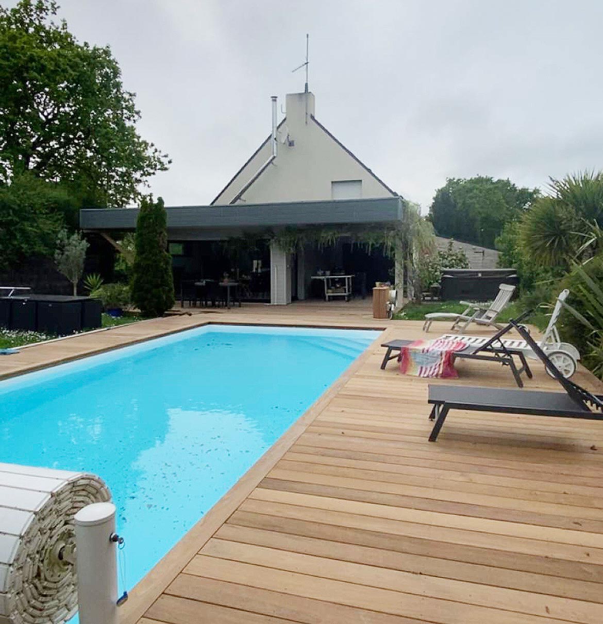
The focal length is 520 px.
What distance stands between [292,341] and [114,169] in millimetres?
16448

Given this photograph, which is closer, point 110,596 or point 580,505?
point 110,596

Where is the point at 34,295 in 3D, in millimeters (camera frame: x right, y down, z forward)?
(-5237, -319, 10273)

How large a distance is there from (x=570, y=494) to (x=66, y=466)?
148 inches

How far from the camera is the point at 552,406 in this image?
11.2 feet

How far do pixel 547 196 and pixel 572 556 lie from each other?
7.60 metres

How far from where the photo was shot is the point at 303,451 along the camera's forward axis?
3543 mm

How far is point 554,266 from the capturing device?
9.05 m

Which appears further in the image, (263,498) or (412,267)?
(412,267)

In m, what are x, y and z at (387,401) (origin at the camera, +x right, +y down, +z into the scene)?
(0.79, 0.83, 4.84)

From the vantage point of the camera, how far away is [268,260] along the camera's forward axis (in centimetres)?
1623

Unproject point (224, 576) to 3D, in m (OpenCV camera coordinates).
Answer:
(-0.31, 1.06, 2.09)

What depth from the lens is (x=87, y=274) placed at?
623 inches

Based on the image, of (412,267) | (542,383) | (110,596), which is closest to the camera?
(110,596)

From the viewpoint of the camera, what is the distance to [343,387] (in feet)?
17.7

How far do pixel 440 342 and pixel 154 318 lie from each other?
25.9 feet

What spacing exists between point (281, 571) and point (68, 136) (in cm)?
2373

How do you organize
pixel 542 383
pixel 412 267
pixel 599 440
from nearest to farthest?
pixel 599 440
pixel 542 383
pixel 412 267

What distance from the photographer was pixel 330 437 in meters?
3.83

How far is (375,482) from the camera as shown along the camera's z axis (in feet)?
9.92

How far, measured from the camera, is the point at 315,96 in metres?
20.9

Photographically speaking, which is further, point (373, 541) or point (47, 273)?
point (47, 273)

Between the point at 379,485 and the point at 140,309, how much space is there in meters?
10.5
